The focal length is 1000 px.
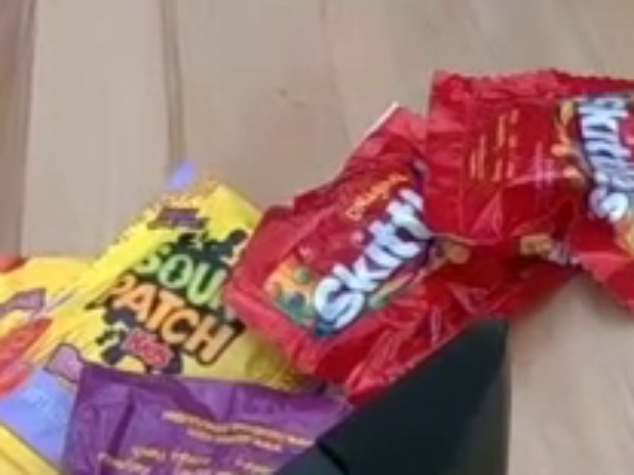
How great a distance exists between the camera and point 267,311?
0.23 m

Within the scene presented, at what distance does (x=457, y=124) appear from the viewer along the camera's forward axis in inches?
10.22

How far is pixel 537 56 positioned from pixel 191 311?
0.12 meters

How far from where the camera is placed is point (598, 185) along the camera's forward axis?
23.1 cm

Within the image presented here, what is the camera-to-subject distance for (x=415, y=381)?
0.292 feet

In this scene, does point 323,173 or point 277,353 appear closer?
point 277,353

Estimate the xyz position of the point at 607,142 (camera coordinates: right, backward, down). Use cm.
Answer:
(7.3, -24.3, -2.4)

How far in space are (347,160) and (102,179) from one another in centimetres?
7.8

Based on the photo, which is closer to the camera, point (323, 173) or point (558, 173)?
point (558, 173)

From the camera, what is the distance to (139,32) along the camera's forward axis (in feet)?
1.14

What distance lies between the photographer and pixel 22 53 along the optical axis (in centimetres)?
35.6

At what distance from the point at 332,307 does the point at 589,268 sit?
5.9 centimetres

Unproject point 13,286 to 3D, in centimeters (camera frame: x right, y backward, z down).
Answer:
(-7.3, -27.6, 1.2)

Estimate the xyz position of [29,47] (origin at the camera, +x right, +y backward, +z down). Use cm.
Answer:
(-9.1, -35.8, -6.3)

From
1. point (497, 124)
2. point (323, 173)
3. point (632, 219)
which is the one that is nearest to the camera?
point (632, 219)

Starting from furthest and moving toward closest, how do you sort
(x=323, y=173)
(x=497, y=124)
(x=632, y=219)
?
(x=323, y=173)
(x=497, y=124)
(x=632, y=219)

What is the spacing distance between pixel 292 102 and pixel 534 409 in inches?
5.04

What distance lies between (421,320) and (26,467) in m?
0.09

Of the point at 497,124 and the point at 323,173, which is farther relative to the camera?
the point at 323,173

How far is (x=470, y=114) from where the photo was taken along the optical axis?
26.2 centimetres

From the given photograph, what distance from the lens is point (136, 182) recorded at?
30.2 centimetres

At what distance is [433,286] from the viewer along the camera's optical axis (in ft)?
0.76

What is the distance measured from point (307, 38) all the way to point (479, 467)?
0.26 metres
